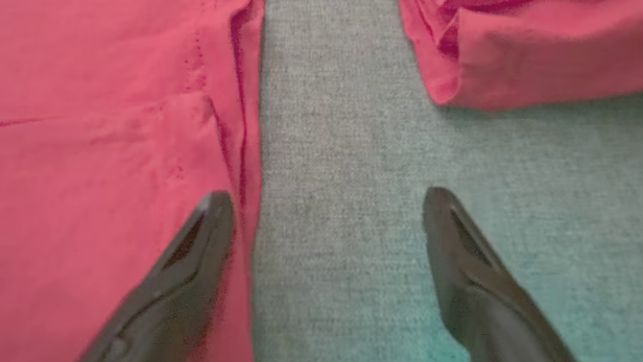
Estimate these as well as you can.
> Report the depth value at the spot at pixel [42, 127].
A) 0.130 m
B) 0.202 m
A
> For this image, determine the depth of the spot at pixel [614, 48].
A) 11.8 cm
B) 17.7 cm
A
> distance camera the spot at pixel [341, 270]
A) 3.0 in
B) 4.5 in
B
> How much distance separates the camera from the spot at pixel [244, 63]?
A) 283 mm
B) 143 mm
B
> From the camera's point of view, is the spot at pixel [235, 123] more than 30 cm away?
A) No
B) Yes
A
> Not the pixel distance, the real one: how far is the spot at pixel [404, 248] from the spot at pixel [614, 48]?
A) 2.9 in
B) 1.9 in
A
